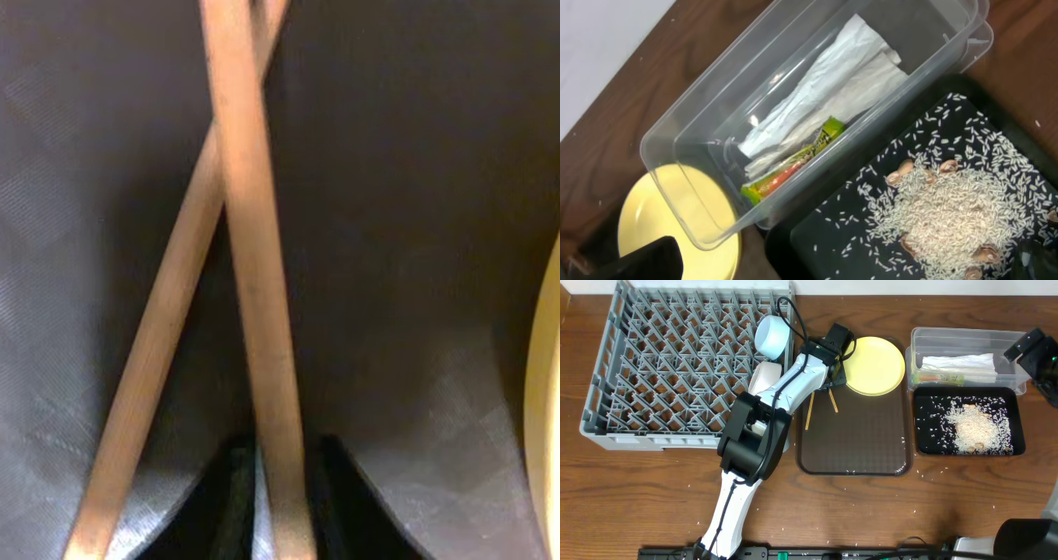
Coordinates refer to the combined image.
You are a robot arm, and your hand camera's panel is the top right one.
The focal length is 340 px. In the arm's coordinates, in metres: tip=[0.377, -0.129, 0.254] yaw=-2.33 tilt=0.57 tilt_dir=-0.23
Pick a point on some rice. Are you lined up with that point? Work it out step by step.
Rice: at (949, 218)
Going straight down, the gripper lands at: (923, 194)
Offset right in the image ≈ 0.026 m
Offset up in the image ≈ -0.023 m
Image right, in the arm's axes = (cos(yaw), sin(yaw)) = (cos(-2.33), sin(-2.33)) = (-0.688, -0.725)
Image up, in the arm's axes = (-sin(yaw), cos(yaw)) = (0.725, -0.688)
Move = offset right × image right + offset up × image up = 0.026 × (-0.688, -0.725) + (-0.023) × (0.725, -0.688) = (-0.035, -0.003) m
Target = tip + move = (0.377, -0.129) + (-0.035, -0.003) = (0.342, -0.132) m
Distance to move = √((-0.035)² + (-0.003)²) = 0.035 m
Lined up (within 0.02 m)? 0.035 ≥ 0.02, so no
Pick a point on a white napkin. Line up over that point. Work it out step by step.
White napkin: at (824, 83)
Going straight down, the gripper lands at: (923, 194)
Offset right in the image ≈ -0.100 m
Offset up in the image ≈ 0.116 m
Image right, in the arm's axes = (cos(yaw), sin(yaw)) = (cos(-2.33), sin(-2.33)) = (-0.688, -0.725)
Image up, in the arm's axes = (-sin(yaw), cos(yaw)) = (0.725, -0.688)
Move = offset right × image right + offset up × image up = -0.100 × (-0.688, -0.725) + 0.116 × (0.725, -0.688) = (0.153, -0.007) m
Target = tip + move = (0.377, -0.129) + (0.153, -0.007) = (0.530, -0.136) m
Distance to move = √(0.153² + (-0.007)²) = 0.153 m
Lined up already (within 0.02 m)? 0.153 ≥ 0.02, so no
